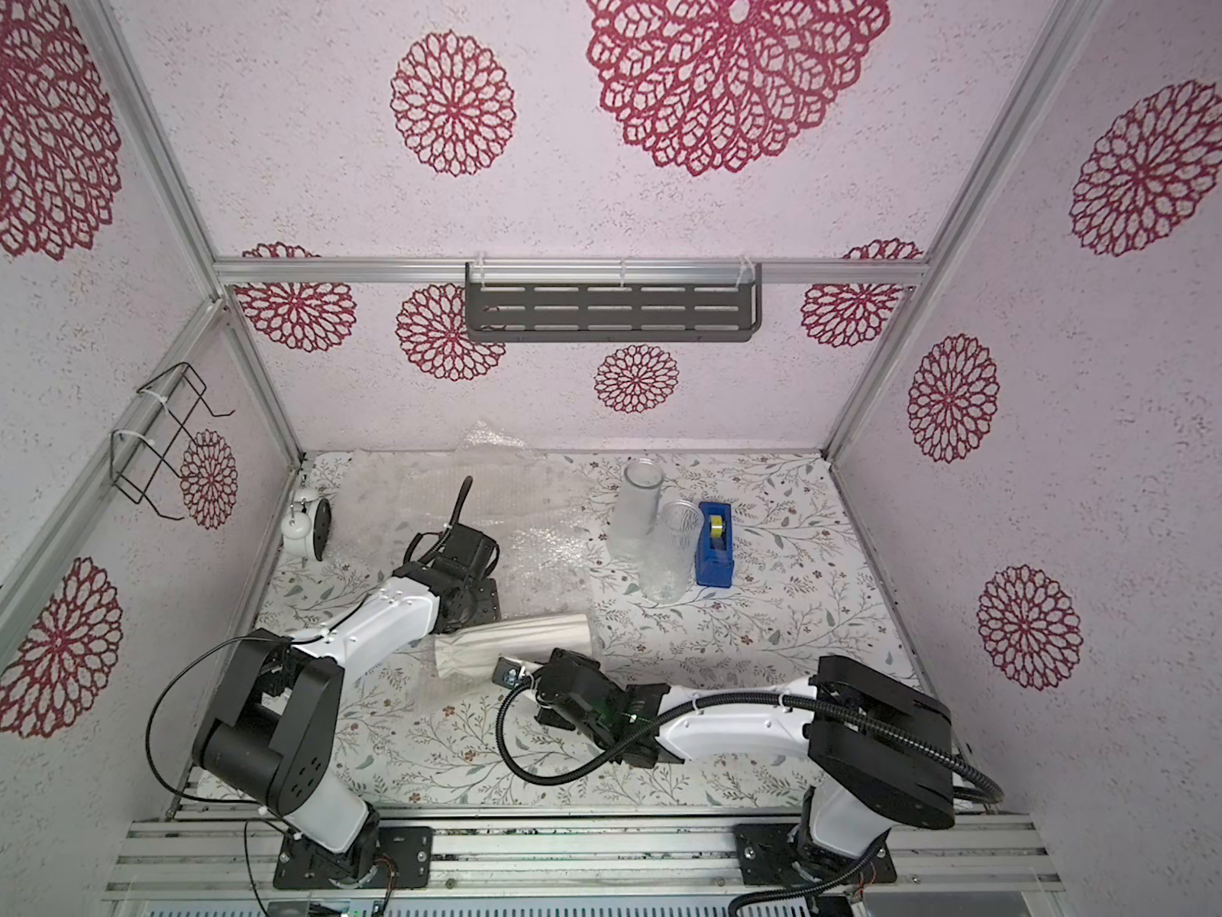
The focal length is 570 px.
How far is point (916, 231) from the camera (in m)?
0.92
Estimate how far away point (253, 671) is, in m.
0.47
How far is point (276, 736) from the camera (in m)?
0.45
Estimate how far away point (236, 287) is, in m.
0.98
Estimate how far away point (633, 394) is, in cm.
117.8
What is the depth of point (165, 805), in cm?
84.6
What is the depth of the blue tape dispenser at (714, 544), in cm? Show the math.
Edge pixels: (714, 502), (714, 585)
Actual size: about 15.5 cm
Apparent size = 585 - 502 = 83 px
Distance = focal length * actual size / apparent size = 570 * 15.5 / 83 = 106.4 cm
